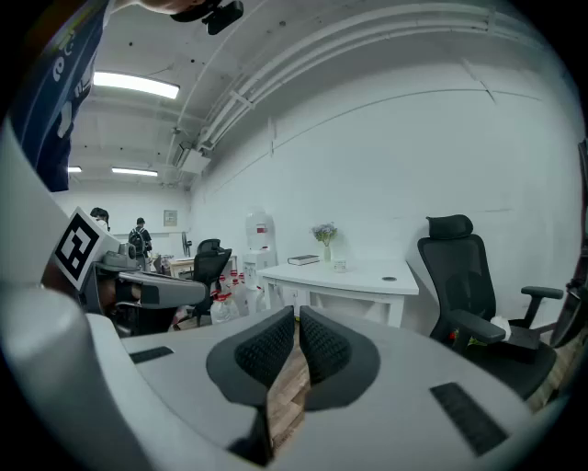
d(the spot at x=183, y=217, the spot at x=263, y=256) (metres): 5.1
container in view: yep
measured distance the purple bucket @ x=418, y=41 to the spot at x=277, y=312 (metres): not visible
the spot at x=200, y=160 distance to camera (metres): 2.8
